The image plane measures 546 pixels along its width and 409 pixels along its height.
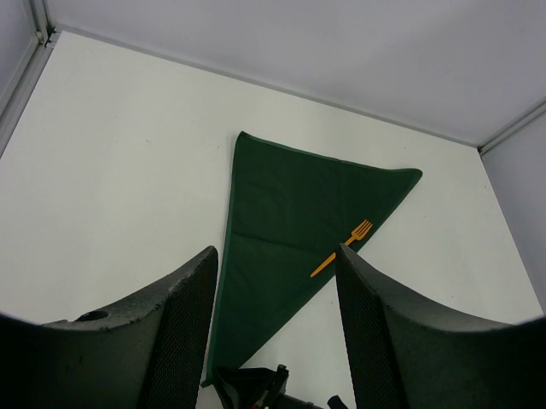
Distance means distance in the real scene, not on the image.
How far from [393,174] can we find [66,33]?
2.482ft

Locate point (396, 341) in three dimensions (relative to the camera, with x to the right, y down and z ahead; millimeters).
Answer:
(24, 28, 68)

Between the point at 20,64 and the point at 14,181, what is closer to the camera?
the point at 14,181

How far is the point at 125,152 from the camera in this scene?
0.578 m

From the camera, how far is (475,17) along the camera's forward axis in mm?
690

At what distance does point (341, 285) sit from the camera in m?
0.129

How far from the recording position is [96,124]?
58.2 centimetres

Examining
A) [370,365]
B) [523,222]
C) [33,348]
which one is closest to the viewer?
[33,348]

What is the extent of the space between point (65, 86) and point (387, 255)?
688 mm

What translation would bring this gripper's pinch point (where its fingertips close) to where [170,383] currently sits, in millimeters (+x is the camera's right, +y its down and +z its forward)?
(-25, 25, -68)

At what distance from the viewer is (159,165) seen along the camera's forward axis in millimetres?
589

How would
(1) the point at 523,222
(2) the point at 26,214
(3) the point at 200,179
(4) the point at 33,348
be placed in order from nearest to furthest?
(4) the point at 33,348 → (2) the point at 26,214 → (3) the point at 200,179 → (1) the point at 523,222

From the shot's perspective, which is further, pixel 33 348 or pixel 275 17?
pixel 275 17

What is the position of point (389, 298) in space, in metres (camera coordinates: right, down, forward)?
(0.029, 0.024, 0.086)

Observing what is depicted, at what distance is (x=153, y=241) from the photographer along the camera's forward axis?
20.50 inches

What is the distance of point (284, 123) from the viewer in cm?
75.2

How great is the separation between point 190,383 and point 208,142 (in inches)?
23.21

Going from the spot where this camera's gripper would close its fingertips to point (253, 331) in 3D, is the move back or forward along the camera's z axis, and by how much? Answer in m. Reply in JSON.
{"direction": "forward", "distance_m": 0.357}

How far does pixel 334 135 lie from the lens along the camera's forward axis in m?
0.795

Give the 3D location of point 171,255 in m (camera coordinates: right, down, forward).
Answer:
(-0.166, 0.077, 0.520)

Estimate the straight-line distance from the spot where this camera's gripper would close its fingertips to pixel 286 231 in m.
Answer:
0.466

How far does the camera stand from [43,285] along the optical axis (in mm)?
440

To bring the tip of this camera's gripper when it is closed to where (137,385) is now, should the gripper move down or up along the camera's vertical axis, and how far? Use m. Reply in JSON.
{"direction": "down", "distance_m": 0.017}

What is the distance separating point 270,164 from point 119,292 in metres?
0.362

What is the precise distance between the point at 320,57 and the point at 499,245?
63.5 cm

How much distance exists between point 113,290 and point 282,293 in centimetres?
25.6
